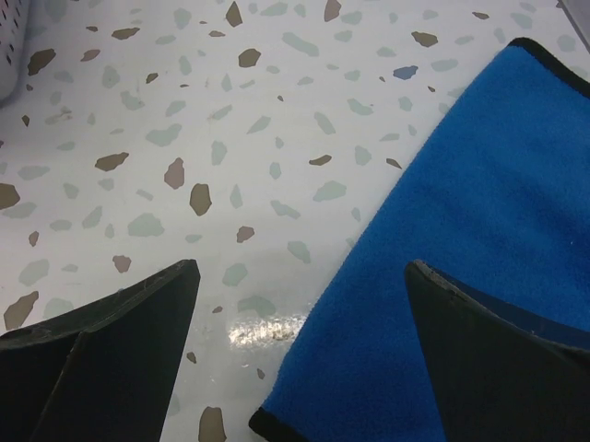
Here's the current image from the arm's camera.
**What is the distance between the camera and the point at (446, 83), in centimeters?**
25.1 centimeters

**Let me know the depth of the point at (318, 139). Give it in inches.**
8.9 inches

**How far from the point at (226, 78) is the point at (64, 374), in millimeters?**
217 millimeters

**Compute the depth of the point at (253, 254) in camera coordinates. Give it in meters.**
0.195 meters

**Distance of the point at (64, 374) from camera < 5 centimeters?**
No

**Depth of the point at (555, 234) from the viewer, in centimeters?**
19.8 centimeters

